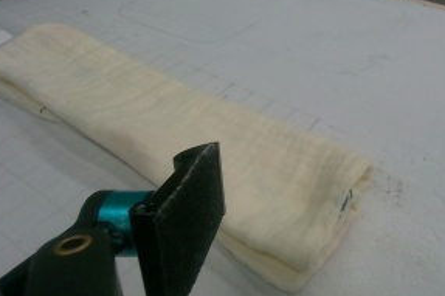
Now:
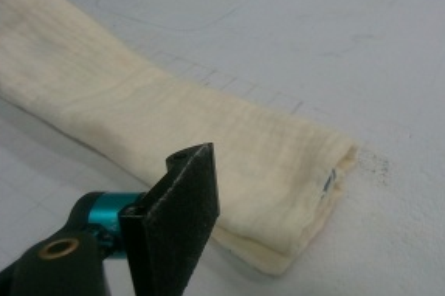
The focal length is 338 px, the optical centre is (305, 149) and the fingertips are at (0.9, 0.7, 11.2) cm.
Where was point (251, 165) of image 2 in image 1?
[269, 180]
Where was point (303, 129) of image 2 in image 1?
[320, 147]
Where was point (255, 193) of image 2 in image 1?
[273, 208]
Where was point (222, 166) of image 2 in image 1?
[241, 179]
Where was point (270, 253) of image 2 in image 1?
[286, 269]
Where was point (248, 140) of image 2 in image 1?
[267, 155]
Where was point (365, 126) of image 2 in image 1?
[380, 146]
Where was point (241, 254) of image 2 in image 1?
[257, 269]
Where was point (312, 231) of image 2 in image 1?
[328, 250]
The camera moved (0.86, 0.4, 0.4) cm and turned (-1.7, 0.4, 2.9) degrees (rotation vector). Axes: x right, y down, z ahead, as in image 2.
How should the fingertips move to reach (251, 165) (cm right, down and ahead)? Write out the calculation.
Same point in image 1: (269, 180)
Lens distortion: small
With the camera's turn undone = (269, 180) rotated by (1.7, -0.4, -2.9) degrees = (268, 172)
Parallax in x = 268 - 251 = 17 px
Pixels from centre = 268 - 305 = -37 px
Depth = (focal length × move right - pixels from centre × move ahead) / parallax = (338 × 0.86 - (-37) × 0.4) / 17 = (290.68 - (-14.8)) / 17 = 305.48 / 17 = 18.0 cm
Right of the camera = (x - centre x) × depth / focal length = (251 - 305) × 18.0 / 338 = -2.9 cm
Down from the camera = (y - centre y) × depth / focal length = (165 - 149) × 18.0 / 338 = 0.9 cm
From the fingertips = (right, down, depth) - fingertips = (-2.9, 0.9, 18.0) - (0.9, 0.7, 11.2) = (-3.8, 0.2, 6.8) cm
Would the fingertips close on that exact spot? no
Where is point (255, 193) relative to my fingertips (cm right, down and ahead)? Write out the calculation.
Same point in image 1: (273, 208)
Lens distortion: small
With the camera's turn undone = (273, 208) rotated by (1.7, -0.4, -2.9) degrees = (274, 199)
Parallax in x = 274 - 255 = 19 px
Pixels from centre = 274 - 305 = -31 px
Depth = (focal length × move right - pixels from centre × move ahead) / parallax = (338 × 0.86 - (-31) × 0.4) / 19 = (290.68 - (-12.4)) / 19 = 303.08 / 19 = 16.0 cm
Right of the camera = (x - centre x) × depth / focal length = (255 - 305) × 16.0 / 338 = -2.4 cm
Down from the camera = (y - centre y) × depth / focal length = (193 - 149) × 16.0 / 338 = 2.1 cm
From the fingertips = (right, down, depth) - fingertips = (-2.4, 2.1, 16.0) - (0.9, 0.7, 11.2) = (-3.3, 1.4, 4.8) cm
Would the fingertips close on that exact spot? no
